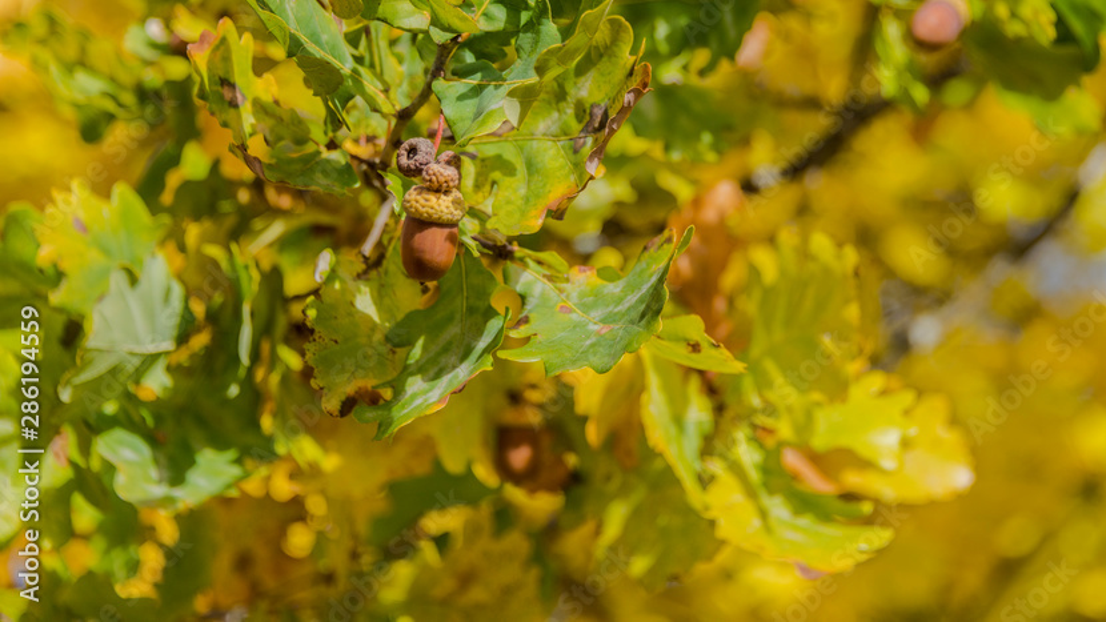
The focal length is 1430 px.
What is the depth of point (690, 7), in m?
0.476
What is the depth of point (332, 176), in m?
0.358
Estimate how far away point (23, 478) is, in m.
0.433
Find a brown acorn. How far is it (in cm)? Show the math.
Location: (429, 211)
Edges: (427, 139), (431, 280)
Apparent size = sqrt((431 - 427)^2 + (280 - 139)^2) = 141 px
Real size: about 3.4 cm
Depth = focal length * real size / apparent size = 1430 * 3.4 / 141 = 34.5 cm
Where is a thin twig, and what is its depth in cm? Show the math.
Location: (419, 97)
Edges: (380, 167), (463, 33)
Apparent size = sqrt((463 - 380)^2 + (167 - 33)^2) = 158 px
Real size: about 3.8 cm
Depth = focal length * real size / apparent size = 1430 * 3.8 / 158 = 34.4 cm
